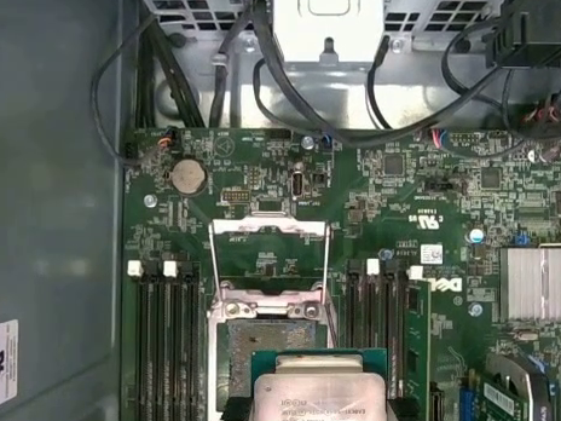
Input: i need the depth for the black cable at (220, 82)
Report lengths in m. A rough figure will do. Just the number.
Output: 0.30
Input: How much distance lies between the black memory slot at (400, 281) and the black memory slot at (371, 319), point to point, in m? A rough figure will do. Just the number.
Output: 0.03
